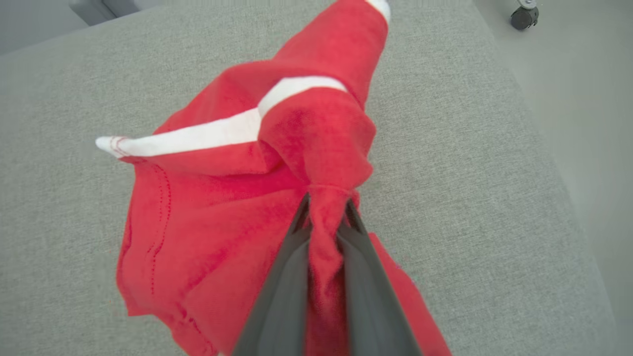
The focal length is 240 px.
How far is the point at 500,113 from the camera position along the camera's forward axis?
0.573 ft

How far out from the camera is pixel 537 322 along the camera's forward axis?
14.6cm

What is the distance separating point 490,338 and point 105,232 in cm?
25.5

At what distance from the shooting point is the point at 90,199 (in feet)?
0.53

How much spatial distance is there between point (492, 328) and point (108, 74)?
1.058 ft

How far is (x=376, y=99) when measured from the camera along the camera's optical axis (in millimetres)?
177

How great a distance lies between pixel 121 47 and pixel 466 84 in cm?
27.0

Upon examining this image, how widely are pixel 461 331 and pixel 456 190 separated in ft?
0.28

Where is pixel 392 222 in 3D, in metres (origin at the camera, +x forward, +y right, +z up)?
(0.157, 0.049, -0.029)

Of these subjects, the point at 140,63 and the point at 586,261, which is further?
the point at 140,63

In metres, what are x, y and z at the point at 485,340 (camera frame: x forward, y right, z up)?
(0.144, 0.104, -0.101)

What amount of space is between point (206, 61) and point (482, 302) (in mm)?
252

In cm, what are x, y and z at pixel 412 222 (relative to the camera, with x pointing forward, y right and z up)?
(15.7, 6.2, -3.0)

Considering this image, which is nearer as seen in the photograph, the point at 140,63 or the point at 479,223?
the point at 479,223

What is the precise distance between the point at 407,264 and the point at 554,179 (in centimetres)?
12.2

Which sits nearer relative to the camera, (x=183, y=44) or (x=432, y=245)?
(x=432, y=245)

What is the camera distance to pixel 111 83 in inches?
7.14

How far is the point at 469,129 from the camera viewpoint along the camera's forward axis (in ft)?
0.56

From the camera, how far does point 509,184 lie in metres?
0.16

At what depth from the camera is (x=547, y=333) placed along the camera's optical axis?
14.5cm

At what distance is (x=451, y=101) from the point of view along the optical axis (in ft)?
0.58
